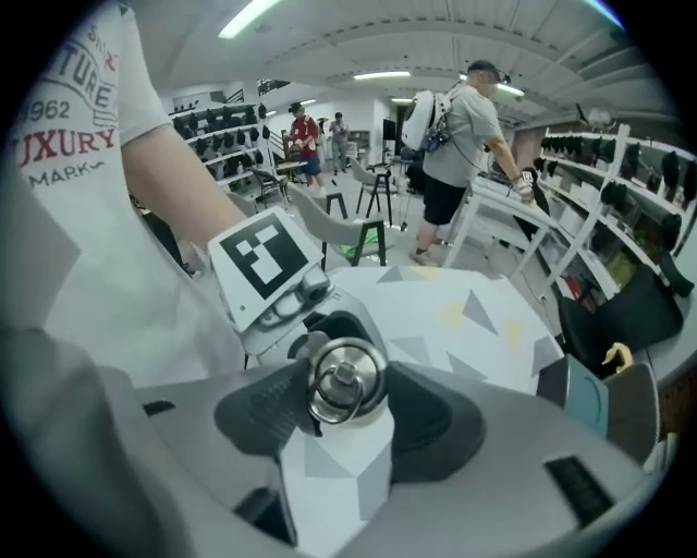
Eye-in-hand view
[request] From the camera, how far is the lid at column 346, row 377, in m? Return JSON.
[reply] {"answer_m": 0.10}
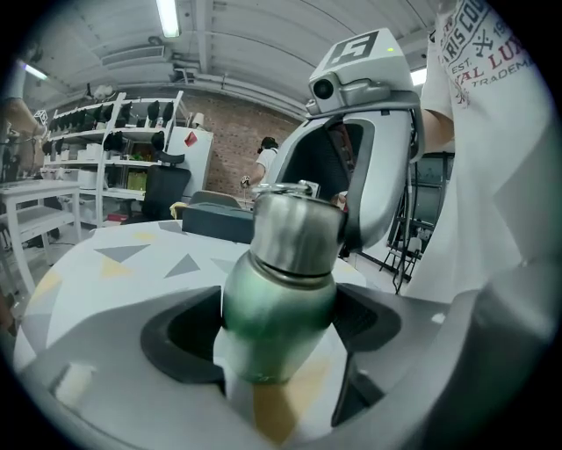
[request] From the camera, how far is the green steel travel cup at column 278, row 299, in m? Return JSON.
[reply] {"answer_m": 0.05}
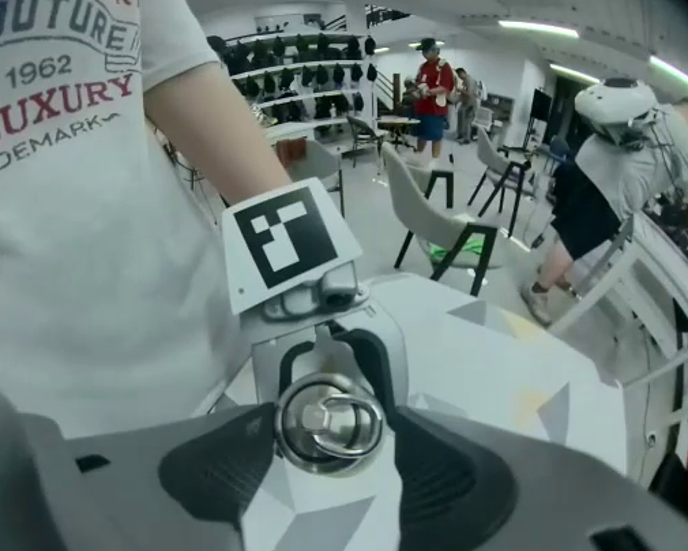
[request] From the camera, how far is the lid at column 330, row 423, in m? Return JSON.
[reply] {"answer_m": 0.08}
